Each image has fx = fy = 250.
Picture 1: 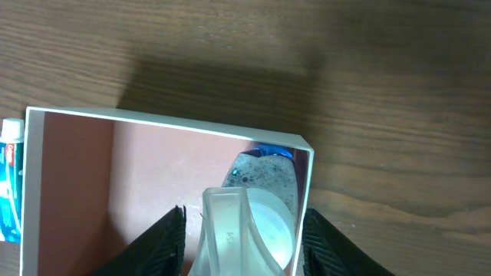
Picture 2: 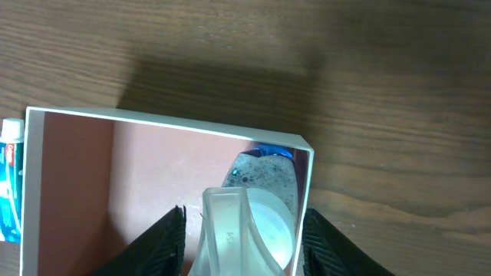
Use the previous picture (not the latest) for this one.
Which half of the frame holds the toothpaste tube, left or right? Left
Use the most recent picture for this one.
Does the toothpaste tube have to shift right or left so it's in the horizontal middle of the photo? Right
